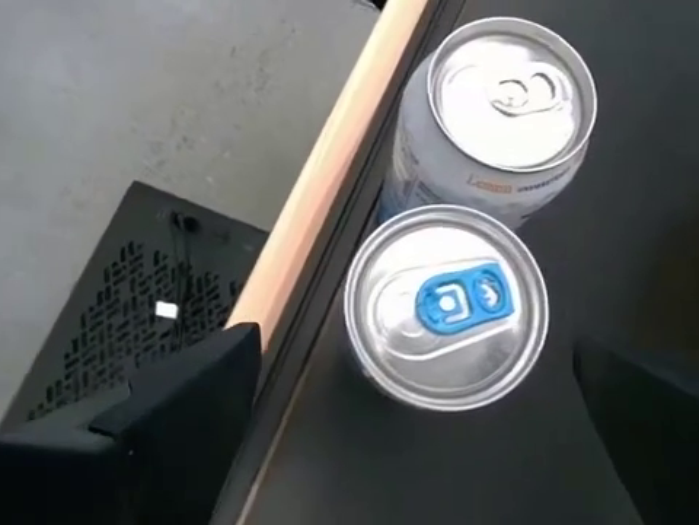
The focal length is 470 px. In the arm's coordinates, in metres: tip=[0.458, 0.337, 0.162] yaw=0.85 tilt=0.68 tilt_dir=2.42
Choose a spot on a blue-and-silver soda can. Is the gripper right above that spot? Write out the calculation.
Blue-and-silver soda can: at (446, 296)
Going straight down, the gripper lands at: (419, 351)
Error right in the picture ≈ 0.007 m
Error up in the picture ≈ 0.013 m
Picture right, in the arm's axes = (cos(yaw), sin(yaw)) = (cos(0.85), sin(0.85)) = (0.660, 0.751)
Picture up, in the arm's axes = (-sin(yaw), cos(yaw)) = (-0.751, 0.660)
Move = error right * picture right + error up * picture up = 0.007 * (0.660, 0.751) + 0.013 * (-0.751, 0.660) = (-0.005, 0.014) m
New position = tip + move = (0.458, 0.337) + (-0.005, 0.014) = (0.453, 0.351) m
Length of the move = sqrt((-0.005)^2 + 0.014^2) = 0.015 m
Lined up (within 0.02 m)? 0.015 < 0.02, so yes
